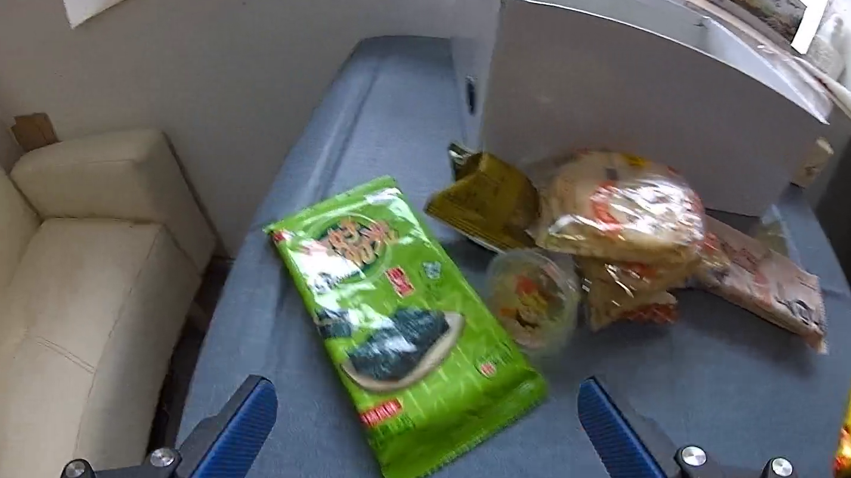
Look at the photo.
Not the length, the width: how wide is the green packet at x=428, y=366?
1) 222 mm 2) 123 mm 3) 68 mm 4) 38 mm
3
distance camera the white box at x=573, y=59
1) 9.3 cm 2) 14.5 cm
2
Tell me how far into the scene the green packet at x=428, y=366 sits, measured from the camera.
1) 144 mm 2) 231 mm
1
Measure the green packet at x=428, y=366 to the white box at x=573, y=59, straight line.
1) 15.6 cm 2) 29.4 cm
1
